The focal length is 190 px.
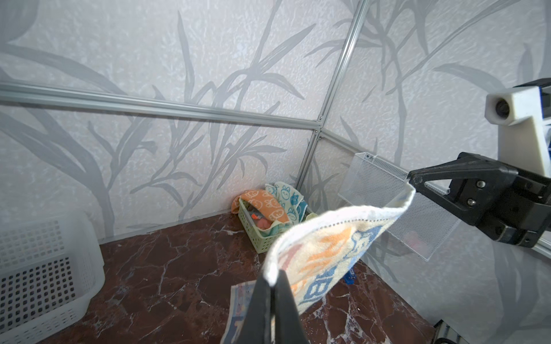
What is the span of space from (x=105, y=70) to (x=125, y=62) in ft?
0.141

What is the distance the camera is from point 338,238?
114 millimetres

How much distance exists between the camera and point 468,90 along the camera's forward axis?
1.877 ft

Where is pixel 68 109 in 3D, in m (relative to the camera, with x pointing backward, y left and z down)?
(-0.417, 0.446, -0.124)

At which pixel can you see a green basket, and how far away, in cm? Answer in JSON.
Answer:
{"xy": [253, 232], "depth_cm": 69.0}

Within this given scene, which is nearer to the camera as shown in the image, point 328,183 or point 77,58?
point 77,58

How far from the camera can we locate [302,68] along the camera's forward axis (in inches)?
29.37

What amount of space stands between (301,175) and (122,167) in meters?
0.773

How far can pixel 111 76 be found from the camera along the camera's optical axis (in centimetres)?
43.6

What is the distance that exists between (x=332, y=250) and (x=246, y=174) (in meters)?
0.737

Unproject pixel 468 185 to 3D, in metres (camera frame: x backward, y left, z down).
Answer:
(-0.222, -0.223, 0.015)

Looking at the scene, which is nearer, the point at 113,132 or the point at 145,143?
the point at 113,132

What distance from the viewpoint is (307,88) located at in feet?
2.658

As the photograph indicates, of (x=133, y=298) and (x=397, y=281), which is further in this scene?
(x=397, y=281)

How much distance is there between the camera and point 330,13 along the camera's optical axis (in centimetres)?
70.8

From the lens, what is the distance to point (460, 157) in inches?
9.96

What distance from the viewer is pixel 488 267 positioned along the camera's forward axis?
1.866 ft

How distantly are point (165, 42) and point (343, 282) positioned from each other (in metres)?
0.853
